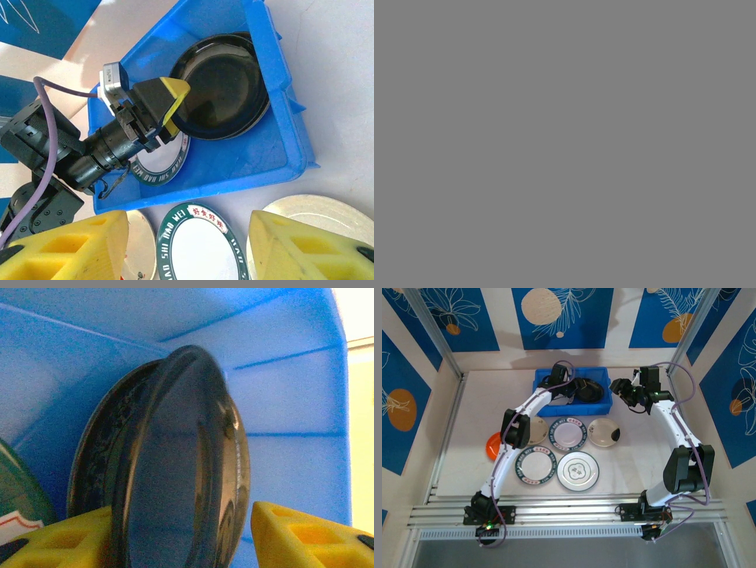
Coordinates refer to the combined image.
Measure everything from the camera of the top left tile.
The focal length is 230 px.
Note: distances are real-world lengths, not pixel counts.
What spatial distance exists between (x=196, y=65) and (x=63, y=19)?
0.875 ft

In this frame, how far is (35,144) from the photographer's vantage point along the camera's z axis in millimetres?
249

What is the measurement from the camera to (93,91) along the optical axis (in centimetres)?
44.4

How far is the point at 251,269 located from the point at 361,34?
28.5cm

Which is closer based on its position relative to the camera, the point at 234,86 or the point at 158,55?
the point at 234,86

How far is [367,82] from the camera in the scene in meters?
0.226

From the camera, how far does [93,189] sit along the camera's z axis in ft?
1.042

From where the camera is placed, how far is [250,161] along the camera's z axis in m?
0.303

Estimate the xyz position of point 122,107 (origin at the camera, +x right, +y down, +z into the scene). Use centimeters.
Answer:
(-7.9, -4.0, 28.4)

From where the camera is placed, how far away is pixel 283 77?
0.187 metres

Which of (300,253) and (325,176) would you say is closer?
(300,253)

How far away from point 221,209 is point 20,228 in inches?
9.70

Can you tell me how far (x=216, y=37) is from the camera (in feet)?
1.014

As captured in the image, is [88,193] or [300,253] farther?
[88,193]

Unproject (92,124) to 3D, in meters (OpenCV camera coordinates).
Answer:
(-0.184, -0.030, 0.451)

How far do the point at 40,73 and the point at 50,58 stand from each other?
0.065 metres

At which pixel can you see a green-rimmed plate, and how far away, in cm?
(167, 166), 39.8 cm

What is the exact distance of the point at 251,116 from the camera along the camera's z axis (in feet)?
0.919
